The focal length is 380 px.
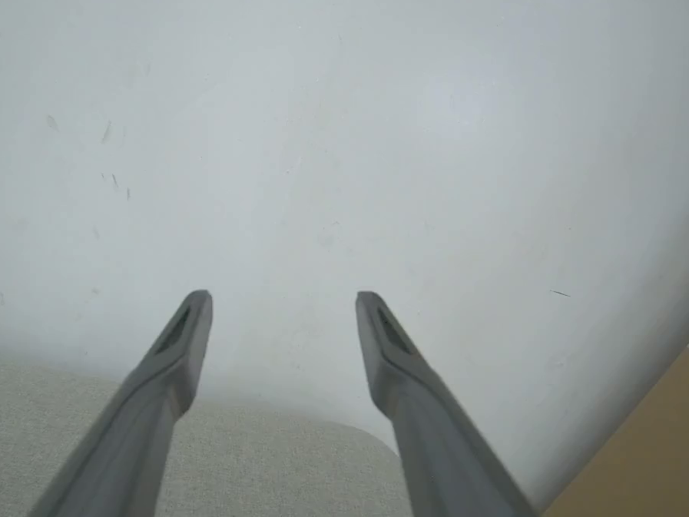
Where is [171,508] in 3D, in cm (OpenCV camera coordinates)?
(-14.1, 20.7, 29.4)

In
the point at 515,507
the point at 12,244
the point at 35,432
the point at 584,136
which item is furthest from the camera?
the point at 584,136

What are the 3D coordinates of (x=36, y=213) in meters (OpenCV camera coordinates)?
(-0.395, -0.057, 0.430)

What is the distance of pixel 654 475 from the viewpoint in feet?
2.014

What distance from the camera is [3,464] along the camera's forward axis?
0.267m

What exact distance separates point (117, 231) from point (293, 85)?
29.3cm

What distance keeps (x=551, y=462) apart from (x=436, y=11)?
2.690 ft

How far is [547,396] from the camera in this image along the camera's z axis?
2.370 ft

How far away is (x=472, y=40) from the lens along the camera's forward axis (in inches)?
18.11

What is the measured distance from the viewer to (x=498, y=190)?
541mm

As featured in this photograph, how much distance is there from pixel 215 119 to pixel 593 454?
0.924m

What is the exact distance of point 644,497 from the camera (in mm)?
622

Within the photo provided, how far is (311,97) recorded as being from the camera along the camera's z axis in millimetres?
446

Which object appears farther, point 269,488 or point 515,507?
point 269,488

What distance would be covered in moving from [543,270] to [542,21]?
33.0cm

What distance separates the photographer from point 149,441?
6.5 centimetres

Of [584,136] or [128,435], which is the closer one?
[128,435]

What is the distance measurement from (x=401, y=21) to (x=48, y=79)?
40.7 centimetres

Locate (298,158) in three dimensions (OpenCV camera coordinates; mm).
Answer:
(-58, -125, 470)

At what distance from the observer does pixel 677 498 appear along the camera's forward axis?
22.70 inches

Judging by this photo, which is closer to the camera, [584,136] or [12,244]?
[12,244]

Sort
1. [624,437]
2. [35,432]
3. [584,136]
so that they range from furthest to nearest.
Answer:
[624,437] → [584,136] → [35,432]

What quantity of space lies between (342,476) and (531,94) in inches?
19.64
